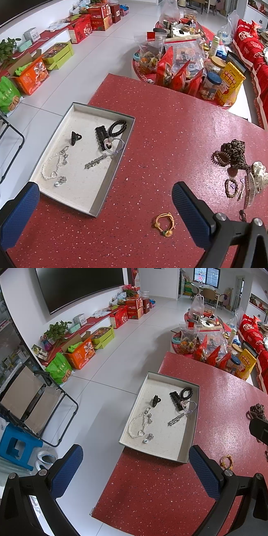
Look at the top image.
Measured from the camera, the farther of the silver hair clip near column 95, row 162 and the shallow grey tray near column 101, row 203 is the silver hair clip.
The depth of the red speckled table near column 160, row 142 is 0.457 metres.
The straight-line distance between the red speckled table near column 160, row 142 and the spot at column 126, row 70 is 1.248 metres.
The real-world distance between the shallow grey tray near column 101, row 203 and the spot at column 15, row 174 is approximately 0.964 metres.
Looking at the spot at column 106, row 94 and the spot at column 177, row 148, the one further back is the spot at column 106, row 94.
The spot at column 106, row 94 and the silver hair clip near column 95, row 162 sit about 0.259 metres from each other.
